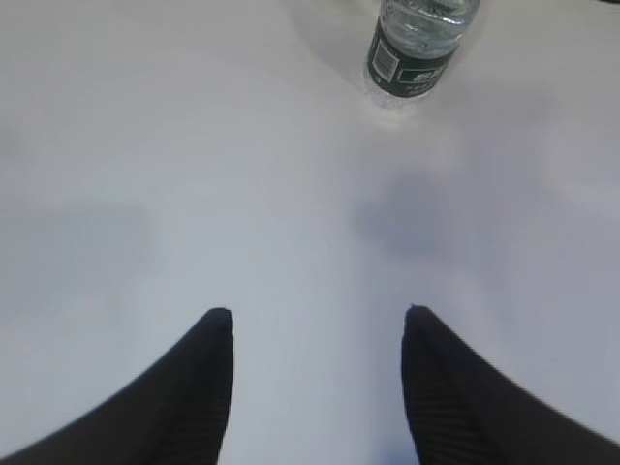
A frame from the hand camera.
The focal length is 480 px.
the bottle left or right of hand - Right.
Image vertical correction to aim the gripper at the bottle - Up.
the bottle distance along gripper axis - 23 cm.
